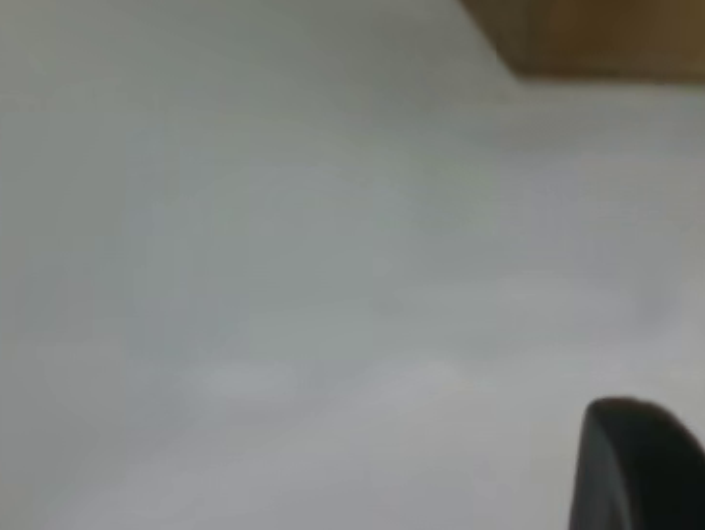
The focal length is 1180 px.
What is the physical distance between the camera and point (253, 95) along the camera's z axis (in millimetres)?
169

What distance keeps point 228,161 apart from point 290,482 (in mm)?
63

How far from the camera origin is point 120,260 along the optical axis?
17.9cm

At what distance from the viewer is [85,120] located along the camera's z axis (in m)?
0.166

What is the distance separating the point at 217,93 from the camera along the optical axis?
16.8 cm

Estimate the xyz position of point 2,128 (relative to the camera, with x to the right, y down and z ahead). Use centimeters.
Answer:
(-5.0, -1.9, 16.5)

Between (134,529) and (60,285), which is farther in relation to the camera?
(134,529)

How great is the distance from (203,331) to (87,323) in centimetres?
1.8

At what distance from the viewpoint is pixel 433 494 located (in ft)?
0.696

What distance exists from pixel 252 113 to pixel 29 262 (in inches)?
1.62

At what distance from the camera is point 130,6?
159mm

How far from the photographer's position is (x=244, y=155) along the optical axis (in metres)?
0.173

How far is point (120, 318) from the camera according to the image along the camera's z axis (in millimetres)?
184

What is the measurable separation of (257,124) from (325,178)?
0.014 m

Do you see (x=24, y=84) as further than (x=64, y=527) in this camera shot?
No

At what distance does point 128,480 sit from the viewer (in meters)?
0.200

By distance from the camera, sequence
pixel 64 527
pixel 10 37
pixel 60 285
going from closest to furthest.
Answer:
1. pixel 10 37
2. pixel 60 285
3. pixel 64 527

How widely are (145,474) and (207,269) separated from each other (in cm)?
4.1

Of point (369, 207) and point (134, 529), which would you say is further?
point (134, 529)

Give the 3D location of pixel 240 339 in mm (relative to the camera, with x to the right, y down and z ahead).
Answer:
(-18, 12, 190)

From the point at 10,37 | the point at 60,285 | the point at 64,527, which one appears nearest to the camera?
the point at 10,37

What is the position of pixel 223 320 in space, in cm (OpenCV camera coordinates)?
(-2.1, 0.9, 18.7)
